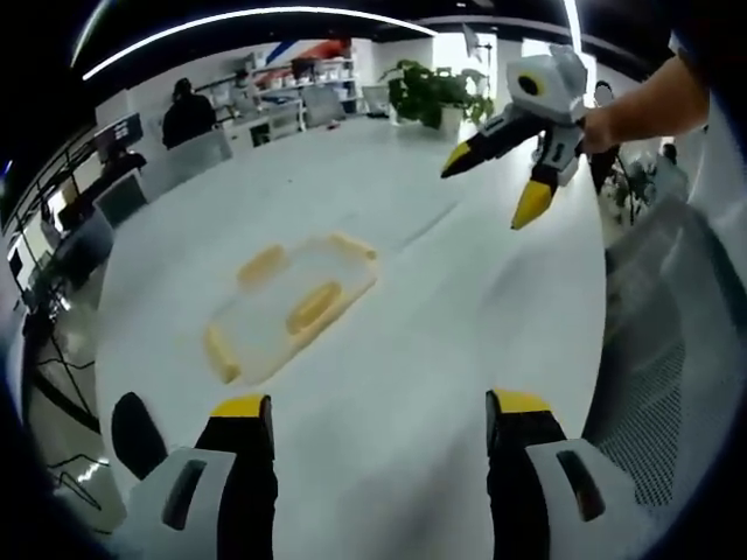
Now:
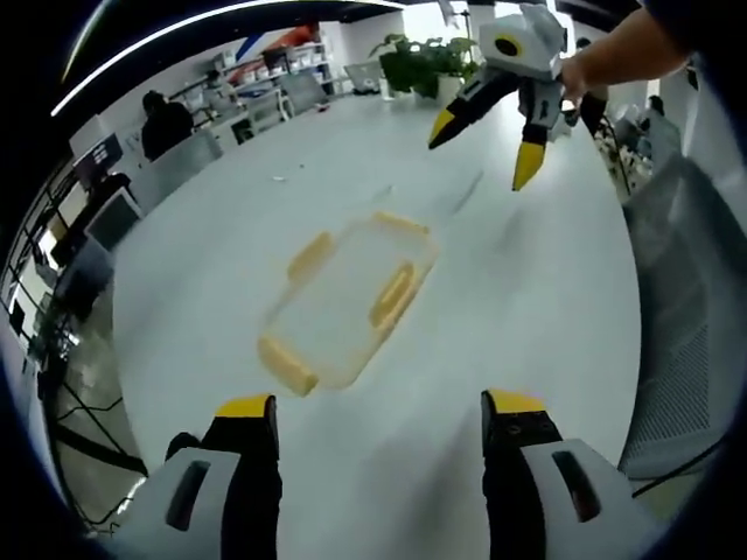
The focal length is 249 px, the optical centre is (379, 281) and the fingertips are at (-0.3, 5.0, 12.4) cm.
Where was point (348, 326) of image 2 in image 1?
[276, 331]
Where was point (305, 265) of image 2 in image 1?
[256, 272]
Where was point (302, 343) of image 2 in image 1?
[237, 340]
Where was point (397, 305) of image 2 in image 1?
[318, 318]
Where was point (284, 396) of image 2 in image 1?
[213, 381]
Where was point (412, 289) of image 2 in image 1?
[339, 307]
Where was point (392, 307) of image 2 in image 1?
[312, 320]
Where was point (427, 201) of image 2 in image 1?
[388, 227]
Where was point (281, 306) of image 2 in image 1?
[230, 305]
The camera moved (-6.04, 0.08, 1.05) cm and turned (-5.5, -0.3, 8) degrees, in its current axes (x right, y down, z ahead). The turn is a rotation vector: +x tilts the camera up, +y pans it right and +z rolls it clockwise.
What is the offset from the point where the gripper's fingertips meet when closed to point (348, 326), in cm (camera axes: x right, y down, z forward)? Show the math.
Match in image 1: (276, 331)
Lens distortion: too large to triangulate
Depth by eye ≈ 20.4 cm
Right of the camera = (x − centre x) × depth / focal length = (348 − 379) × 20.4 / 249 = -2.5 cm
Down from the camera = (y − centre y) × depth / focal length = (326 − 281) × 20.4 / 249 = 3.7 cm
Offset = (right, down, depth) − fingertips = (-2.5, 3.7, 20.4) − (-0.3, 5.0, 12.4) = (-2.2, -1.3, 8.0) cm
Would closing now pinch that exact spot? no
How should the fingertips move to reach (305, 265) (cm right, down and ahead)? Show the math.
Match in image 1: (256, 272)
Lens distortion: too large to triangulate
Depth by eye ≈ 22.6 cm
Right of the camera ≈ -7.0 cm
Down from the camera ≈ -1.5 cm
Offset = (right, down, depth) − fingertips = (-7.0, -1.5, 22.6) − (-0.3, 5.0, 12.4) = (-6.7, -6.5, 10.2) cm
Would closing now pinch that exact spot? no
